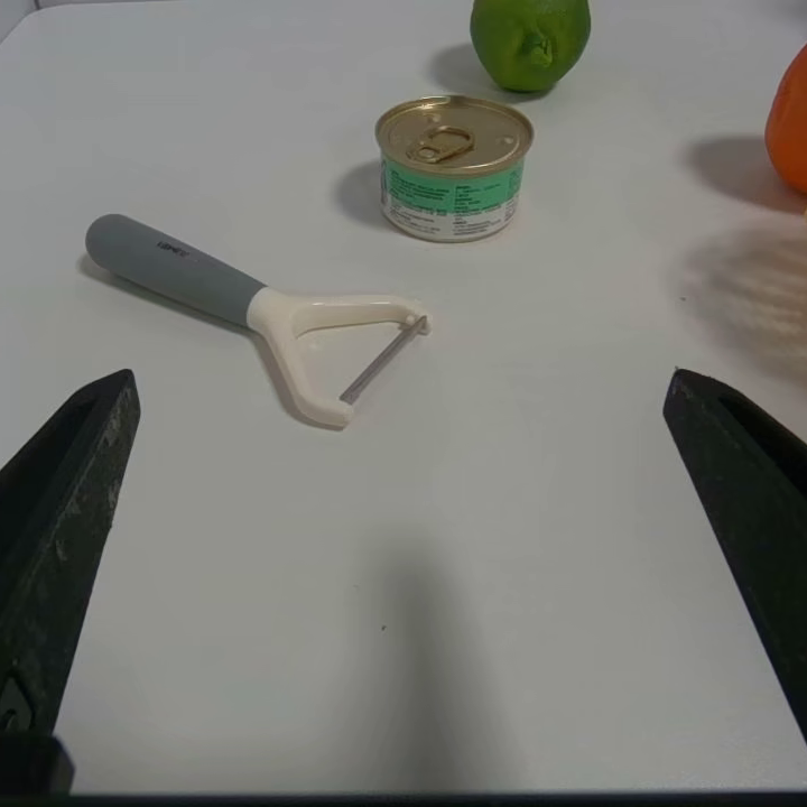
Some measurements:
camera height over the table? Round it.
7 in
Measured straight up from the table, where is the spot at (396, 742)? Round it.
0 in
